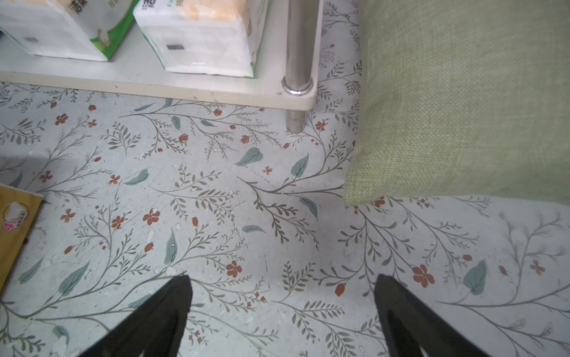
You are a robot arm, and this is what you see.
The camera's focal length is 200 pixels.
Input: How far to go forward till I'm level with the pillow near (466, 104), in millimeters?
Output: 76 millimeters
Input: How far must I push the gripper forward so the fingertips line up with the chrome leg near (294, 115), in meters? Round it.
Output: 0.17 meters
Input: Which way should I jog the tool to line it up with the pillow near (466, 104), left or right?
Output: right
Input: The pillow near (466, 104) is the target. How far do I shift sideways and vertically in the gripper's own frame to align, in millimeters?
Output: right by 121 millimeters / up by 68 millimeters
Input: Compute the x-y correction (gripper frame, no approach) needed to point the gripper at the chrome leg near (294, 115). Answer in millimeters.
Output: right by 11 millimeters / up by 42 millimeters
